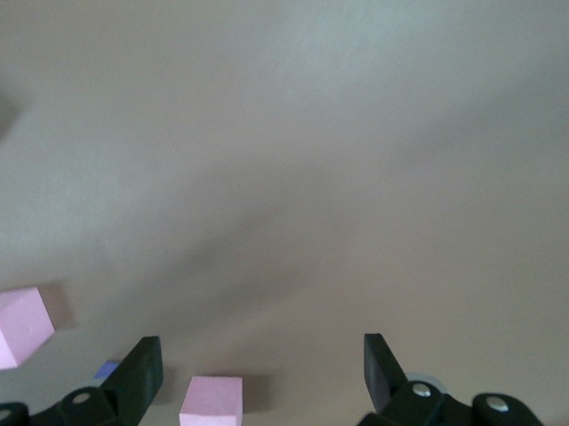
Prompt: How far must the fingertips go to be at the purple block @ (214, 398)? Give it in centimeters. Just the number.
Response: 29.3

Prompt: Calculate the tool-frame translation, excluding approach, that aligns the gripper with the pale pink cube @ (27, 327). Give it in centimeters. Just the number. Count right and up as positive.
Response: (-27.1, -8.8)

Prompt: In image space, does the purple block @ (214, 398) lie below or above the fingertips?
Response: below

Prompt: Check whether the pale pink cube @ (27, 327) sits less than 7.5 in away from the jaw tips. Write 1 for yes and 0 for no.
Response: 0

